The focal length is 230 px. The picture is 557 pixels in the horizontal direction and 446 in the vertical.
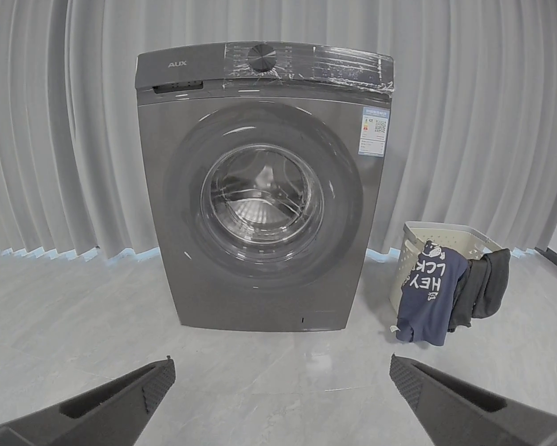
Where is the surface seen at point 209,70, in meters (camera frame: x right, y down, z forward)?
(-0.146, -0.329, 0.438)

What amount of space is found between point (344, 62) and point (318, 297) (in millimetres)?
632

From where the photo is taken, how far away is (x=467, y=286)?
61.3 centimetres

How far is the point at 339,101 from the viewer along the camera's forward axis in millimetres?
474

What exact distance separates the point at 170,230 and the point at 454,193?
1433 millimetres

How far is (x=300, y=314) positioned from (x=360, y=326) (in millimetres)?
263

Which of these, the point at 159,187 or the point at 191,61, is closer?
the point at 191,61

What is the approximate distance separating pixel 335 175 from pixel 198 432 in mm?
732

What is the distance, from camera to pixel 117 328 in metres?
0.712

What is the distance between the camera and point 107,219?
1.100 m

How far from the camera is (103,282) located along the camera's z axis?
0.959m

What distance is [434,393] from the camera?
0.058 meters

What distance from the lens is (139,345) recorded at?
2.148ft

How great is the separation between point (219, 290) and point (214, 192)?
29.8 centimetres

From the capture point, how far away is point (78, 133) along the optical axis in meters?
0.879

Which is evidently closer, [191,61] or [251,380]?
[191,61]

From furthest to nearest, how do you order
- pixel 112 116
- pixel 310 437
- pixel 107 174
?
pixel 107 174, pixel 112 116, pixel 310 437

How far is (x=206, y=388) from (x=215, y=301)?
0.873ft

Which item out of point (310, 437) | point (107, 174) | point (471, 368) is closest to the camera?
point (310, 437)

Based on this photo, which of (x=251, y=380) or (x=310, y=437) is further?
(x=251, y=380)

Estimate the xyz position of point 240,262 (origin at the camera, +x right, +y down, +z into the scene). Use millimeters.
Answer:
(-108, 111, 637)

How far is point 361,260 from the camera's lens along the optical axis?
639 millimetres

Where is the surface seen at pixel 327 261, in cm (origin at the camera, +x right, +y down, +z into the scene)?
(13.2, 10.4, 61.3)
